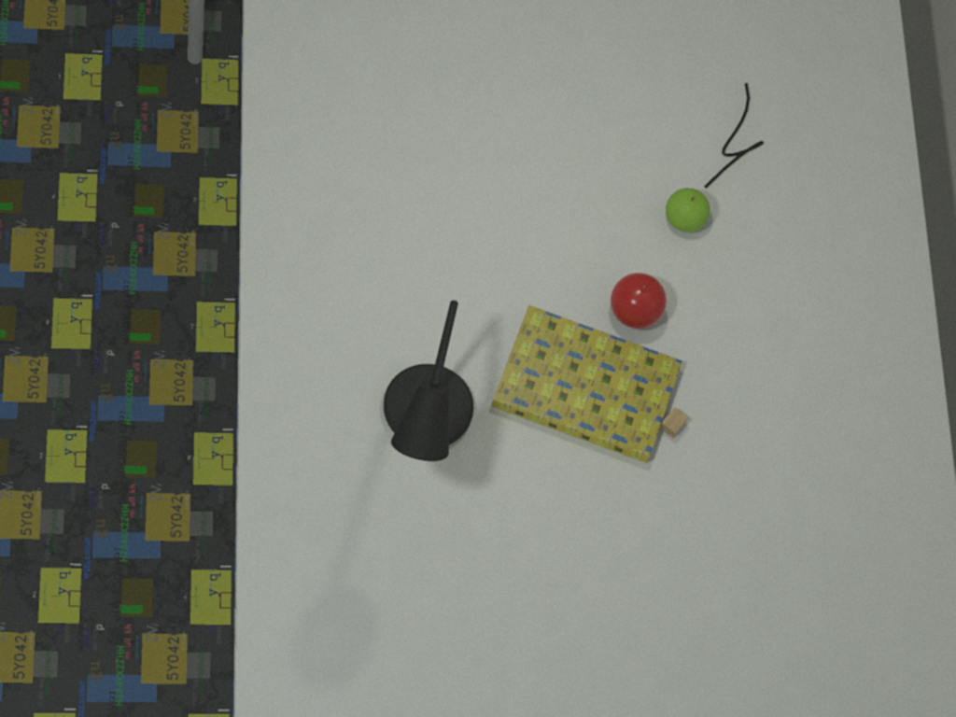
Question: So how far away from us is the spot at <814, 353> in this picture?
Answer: 3.64 m

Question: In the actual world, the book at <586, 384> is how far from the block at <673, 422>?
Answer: 0.14 m

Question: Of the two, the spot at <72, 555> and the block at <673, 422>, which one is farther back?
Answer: the spot at <72, 555>

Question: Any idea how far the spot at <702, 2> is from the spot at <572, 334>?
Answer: 0.65 m

